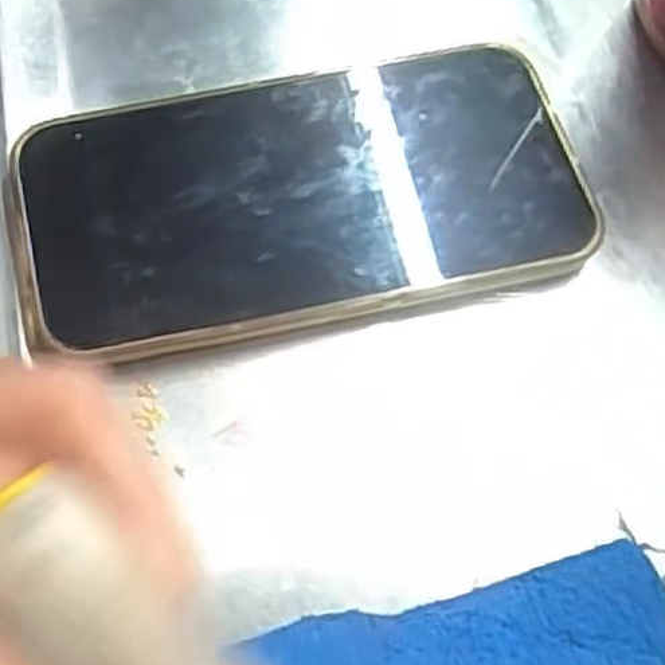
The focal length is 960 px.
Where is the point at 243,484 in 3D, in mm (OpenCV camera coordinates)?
(-24, 40, 259)

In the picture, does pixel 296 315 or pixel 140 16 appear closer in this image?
pixel 296 315

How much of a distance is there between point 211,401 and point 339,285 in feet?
0.15

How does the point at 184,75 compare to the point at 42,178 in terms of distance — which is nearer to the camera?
the point at 42,178

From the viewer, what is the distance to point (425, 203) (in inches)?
10.91

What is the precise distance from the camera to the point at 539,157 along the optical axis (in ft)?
0.94

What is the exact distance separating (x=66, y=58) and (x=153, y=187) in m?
0.07

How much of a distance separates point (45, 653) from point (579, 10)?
26.9 cm

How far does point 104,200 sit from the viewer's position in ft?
0.87

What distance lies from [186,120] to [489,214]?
9.2 cm

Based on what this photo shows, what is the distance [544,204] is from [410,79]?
0.176ft

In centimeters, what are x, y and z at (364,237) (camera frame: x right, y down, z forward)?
(0.8, -2.7, 27.1)

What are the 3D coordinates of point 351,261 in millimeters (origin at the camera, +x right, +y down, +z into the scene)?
(4, -20, 267)

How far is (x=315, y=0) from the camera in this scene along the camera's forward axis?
30.9 cm

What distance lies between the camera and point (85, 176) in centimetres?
26.8

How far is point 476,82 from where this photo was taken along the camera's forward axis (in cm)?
29.3

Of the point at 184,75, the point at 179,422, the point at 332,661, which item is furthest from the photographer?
the point at 184,75

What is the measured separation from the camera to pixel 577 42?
1.042 ft

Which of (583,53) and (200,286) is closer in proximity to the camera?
(200,286)

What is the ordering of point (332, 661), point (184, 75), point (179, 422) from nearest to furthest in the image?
point (332, 661), point (179, 422), point (184, 75)

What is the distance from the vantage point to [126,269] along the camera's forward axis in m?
0.26

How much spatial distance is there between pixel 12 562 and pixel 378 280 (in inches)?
6.00

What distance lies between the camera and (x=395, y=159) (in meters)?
0.28
